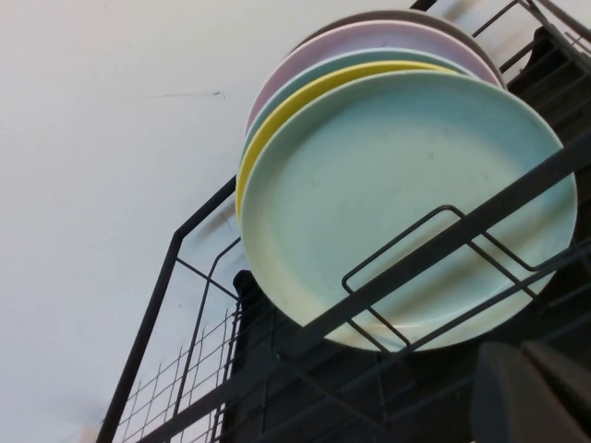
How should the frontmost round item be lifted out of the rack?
Grip it by the rim and lift gently.
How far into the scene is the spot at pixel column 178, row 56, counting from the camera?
20.3 inches
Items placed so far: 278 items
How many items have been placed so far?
278 items
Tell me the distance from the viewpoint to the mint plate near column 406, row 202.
12.8 inches
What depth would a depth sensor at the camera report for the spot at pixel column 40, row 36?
19.8 inches
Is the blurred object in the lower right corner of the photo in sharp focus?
No, the dark object in the lower right corner is out of focus.
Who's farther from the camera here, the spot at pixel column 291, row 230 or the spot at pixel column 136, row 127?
the spot at pixel column 136, row 127
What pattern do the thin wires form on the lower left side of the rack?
The thin wires form a grid pattern.
